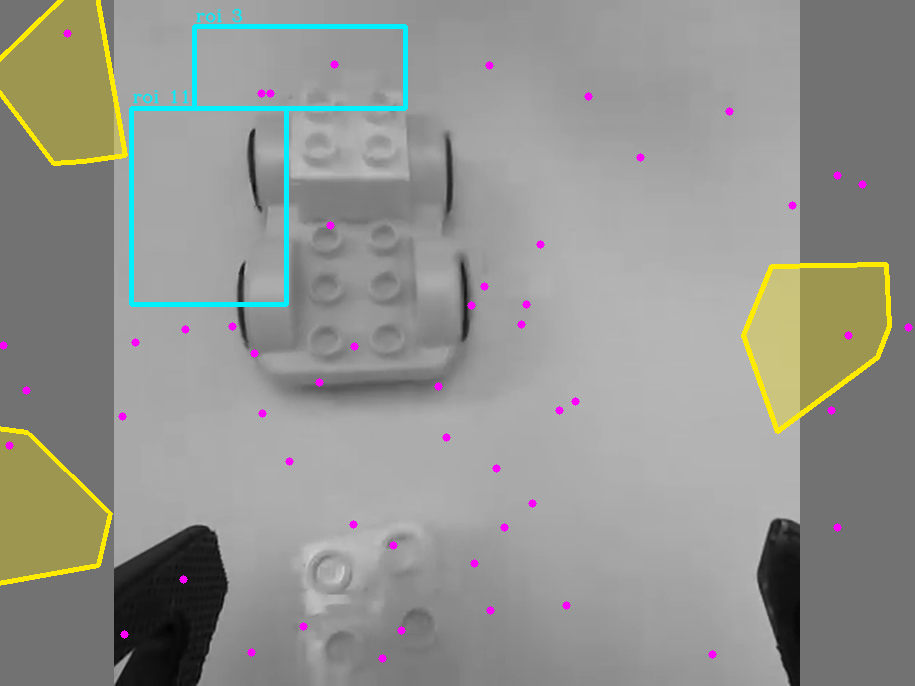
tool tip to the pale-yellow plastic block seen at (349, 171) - 0.105 meters
